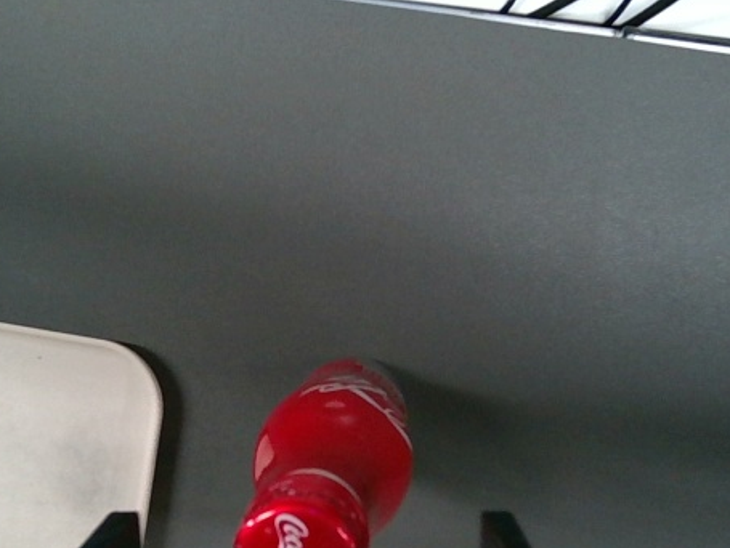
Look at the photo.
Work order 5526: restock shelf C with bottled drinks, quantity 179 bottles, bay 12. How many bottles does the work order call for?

The work order calls for 179 bottles.

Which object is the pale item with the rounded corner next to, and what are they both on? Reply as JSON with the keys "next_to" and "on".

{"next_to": "red bottle", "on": "grey surface"}

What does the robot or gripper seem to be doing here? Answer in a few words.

Possibly reaching for a bottle

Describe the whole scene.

A red Coca-Cola bottle with a red cap stands on a plain dark grey surface, with a pale, round-cornered object to its left. Two dark gripper tips show at the bottom edge. At the top right, dark bars are visible against a bright white area.

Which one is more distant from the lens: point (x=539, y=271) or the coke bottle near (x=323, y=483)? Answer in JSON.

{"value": "point (x=539, y=271)"}

